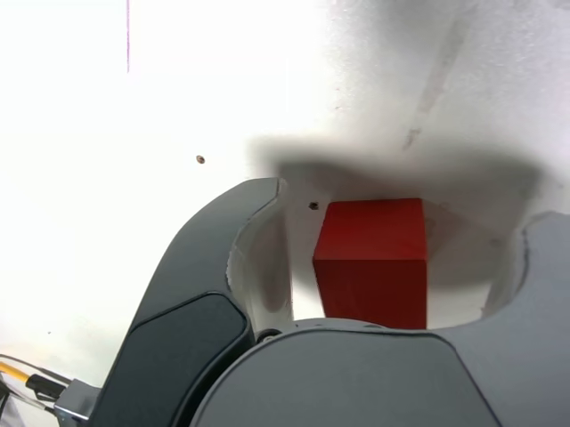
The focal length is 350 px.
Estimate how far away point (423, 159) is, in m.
0.138
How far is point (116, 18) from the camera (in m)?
0.137
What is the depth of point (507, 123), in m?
0.123
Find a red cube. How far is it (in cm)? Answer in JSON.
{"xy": [373, 262], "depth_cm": 11.7}
